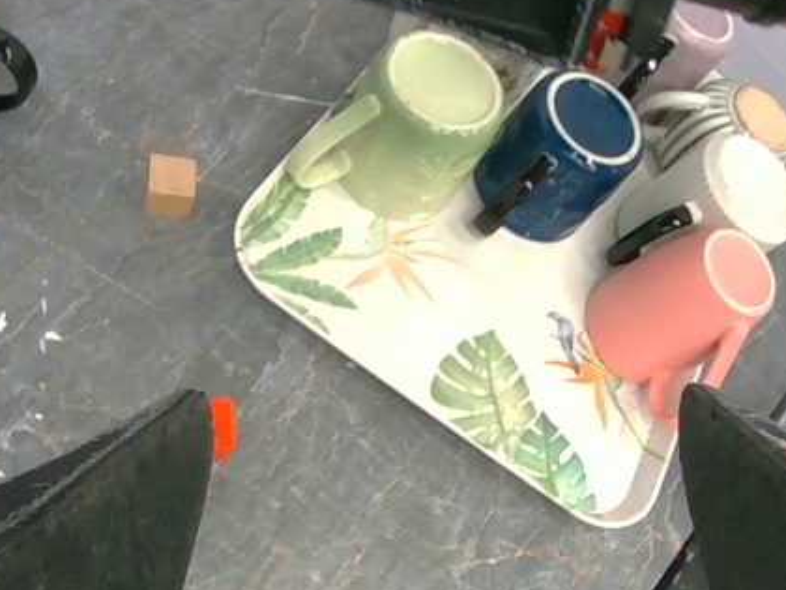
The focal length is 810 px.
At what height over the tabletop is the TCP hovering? about 29.3 cm
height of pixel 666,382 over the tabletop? about 2.9 cm
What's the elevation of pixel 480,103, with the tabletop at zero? about 9.5 cm
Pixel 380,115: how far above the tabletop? about 7.8 cm
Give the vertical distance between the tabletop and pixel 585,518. about 1.8 cm
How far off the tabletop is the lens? about 42.3 cm
